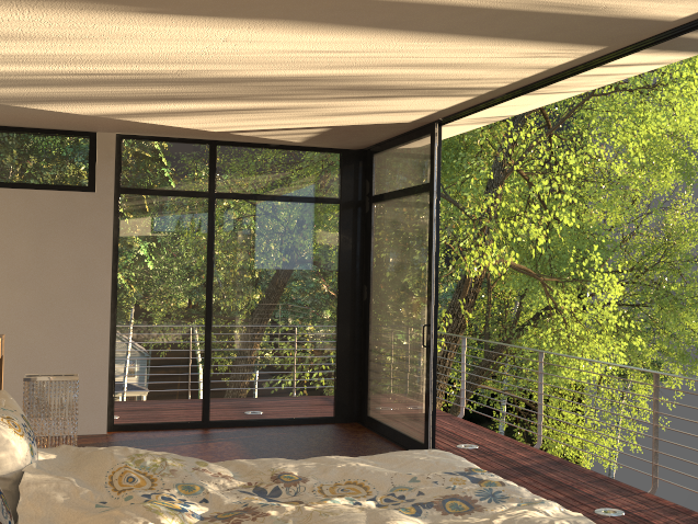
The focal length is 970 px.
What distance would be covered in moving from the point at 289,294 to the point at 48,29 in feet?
19.2

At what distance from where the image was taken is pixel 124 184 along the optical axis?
836 centimetres

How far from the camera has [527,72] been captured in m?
5.06

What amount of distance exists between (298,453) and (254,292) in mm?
1774

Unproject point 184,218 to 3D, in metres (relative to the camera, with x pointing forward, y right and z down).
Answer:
(8.49, -1.40, -0.37)

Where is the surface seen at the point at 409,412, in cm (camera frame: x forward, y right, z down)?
(751, 47, 117)

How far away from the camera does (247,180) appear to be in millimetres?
8636

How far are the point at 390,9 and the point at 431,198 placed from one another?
398 cm

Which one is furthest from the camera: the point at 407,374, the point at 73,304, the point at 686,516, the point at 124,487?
the point at 73,304

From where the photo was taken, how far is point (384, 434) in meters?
8.10

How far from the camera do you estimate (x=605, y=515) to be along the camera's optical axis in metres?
5.45

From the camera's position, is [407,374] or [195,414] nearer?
[407,374]

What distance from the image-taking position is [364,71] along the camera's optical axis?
4.43m

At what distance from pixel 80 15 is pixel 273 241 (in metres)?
5.85

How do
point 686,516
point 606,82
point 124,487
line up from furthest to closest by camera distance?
point 606,82
point 686,516
point 124,487

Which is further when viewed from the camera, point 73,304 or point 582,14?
point 73,304

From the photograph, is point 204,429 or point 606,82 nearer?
point 606,82

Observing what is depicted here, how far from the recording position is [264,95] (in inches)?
191

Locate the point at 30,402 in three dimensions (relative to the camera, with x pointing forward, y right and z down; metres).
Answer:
(4.71, -1.48, 0.65)

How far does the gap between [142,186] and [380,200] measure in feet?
6.59

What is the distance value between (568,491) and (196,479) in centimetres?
328

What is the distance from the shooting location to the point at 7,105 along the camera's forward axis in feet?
14.3

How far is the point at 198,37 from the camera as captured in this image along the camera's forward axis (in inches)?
131
